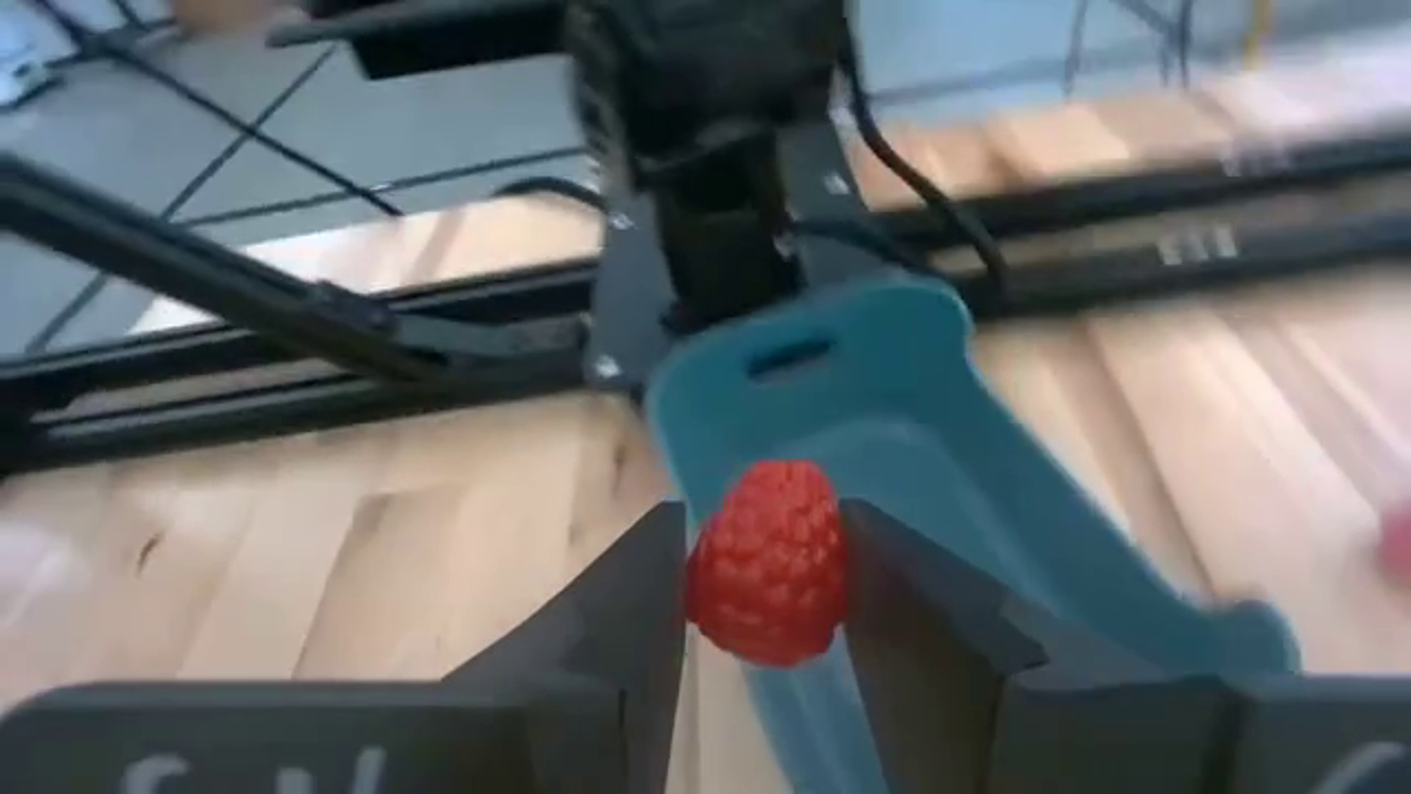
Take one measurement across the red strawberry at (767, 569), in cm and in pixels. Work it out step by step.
Physical size: about 2.9 cm
Edge pixels: (767, 462), (767, 664)
Size in the image = 664 - 462 = 202 px
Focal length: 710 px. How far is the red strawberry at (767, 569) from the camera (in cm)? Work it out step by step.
Depth = focal length * physical size / size in the image = 710 * 2.9 / 202 = 10.2 cm
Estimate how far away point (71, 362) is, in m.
0.369
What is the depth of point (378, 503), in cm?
28.9
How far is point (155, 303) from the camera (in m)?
0.433
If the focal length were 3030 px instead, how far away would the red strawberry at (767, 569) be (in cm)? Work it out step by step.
Depth = focal length * physical size / size in the image = 3030 * 2.9 / 202 = 43.5 cm
